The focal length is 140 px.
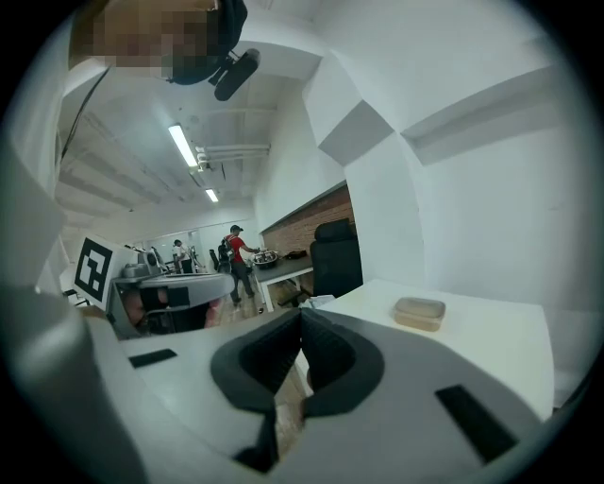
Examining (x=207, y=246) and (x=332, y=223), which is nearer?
(x=332, y=223)

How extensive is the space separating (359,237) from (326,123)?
0.699 metres

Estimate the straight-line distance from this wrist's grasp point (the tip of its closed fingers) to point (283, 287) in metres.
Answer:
3.060

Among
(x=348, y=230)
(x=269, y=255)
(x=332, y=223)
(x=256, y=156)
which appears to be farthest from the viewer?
(x=256, y=156)

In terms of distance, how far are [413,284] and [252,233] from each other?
188.89 inches

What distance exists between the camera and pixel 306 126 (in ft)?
3.917

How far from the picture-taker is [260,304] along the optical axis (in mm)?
2297

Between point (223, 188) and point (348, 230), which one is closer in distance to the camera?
point (348, 230)

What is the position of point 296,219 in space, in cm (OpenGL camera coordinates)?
(-8.9, 31.6, -218.6)

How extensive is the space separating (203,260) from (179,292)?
5.213 metres

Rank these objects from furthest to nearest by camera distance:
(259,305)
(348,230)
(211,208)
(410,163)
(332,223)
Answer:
(211,208), (259,305), (332,223), (348,230), (410,163)

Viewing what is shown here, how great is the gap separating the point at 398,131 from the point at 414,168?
0.185m

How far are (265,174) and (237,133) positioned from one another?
100.1 cm

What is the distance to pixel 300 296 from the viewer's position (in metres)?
1.133

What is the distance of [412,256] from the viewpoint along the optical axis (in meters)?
0.552

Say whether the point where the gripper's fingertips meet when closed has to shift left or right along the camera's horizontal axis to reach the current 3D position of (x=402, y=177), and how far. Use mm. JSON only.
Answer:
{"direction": "right", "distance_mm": 445}

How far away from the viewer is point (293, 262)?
184.3cm

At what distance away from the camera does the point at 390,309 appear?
0.467 m

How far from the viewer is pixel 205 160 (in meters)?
2.122

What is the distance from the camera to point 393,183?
57.2cm

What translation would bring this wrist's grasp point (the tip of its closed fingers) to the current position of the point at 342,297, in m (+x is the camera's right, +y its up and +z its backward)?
(0.202, -0.229, -0.557)

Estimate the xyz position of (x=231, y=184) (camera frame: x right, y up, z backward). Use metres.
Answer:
(-2.254, 1.762, -4.104)

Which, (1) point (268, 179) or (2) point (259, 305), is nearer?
(2) point (259, 305)

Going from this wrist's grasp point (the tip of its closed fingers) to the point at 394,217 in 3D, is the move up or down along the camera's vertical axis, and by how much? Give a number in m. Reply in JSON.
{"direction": "up", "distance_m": 0.159}

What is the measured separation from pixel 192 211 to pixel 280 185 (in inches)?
152.44

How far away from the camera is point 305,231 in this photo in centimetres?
200.0

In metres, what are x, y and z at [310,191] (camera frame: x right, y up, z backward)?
(0.075, 0.493, -1.398)
